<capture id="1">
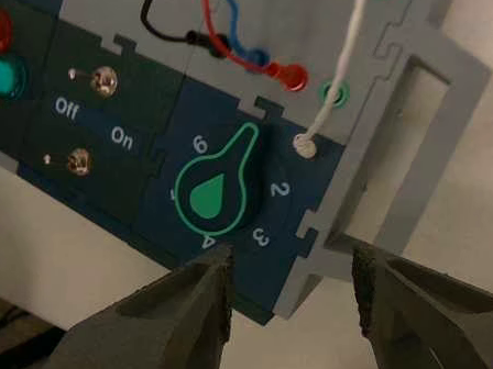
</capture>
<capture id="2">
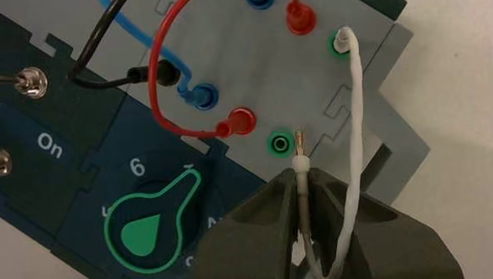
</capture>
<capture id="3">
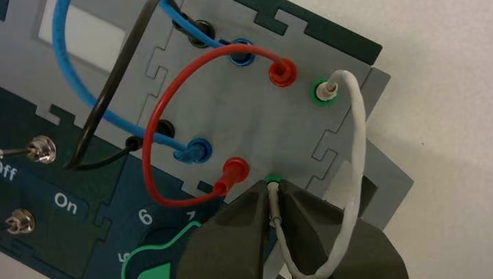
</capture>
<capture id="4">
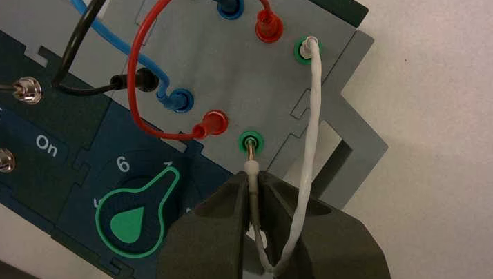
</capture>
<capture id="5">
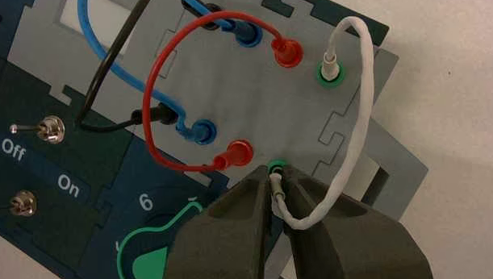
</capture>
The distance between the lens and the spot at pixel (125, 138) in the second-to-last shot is 17.4 centimeters.
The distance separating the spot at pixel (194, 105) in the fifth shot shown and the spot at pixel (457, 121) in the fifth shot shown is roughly 18.1 centimeters.
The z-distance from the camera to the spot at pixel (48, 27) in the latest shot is 20.5 centimeters.
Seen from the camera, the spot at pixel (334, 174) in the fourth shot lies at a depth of 16.4 centimeters.
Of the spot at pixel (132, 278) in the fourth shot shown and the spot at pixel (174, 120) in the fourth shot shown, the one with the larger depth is the spot at pixel (132, 278) in the fourth shot shown.
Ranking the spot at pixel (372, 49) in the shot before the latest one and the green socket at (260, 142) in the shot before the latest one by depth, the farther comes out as the spot at pixel (372, 49) in the shot before the latest one.
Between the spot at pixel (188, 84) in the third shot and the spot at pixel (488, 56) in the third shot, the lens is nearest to the spot at pixel (188, 84) in the third shot.
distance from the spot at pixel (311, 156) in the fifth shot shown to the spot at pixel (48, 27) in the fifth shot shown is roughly 17.3 centimeters
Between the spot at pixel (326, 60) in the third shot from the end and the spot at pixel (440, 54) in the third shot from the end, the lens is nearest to the spot at pixel (326, 60) in the third shot from the end.
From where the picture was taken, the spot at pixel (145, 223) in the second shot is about 18.3 centimeters away.
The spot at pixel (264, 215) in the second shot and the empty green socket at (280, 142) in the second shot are 8.8 centimeters apart.
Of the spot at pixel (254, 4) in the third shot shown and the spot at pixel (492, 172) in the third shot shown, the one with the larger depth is the spot at pixel (492, 172) in the third shot shown.
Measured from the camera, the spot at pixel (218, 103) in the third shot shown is 15.4 centimeters away.
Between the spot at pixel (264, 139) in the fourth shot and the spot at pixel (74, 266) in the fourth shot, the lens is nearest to the spot at pixel (264, 139) in the fourth shot.
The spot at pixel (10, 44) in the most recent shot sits 21.3 centimeters from the camera.
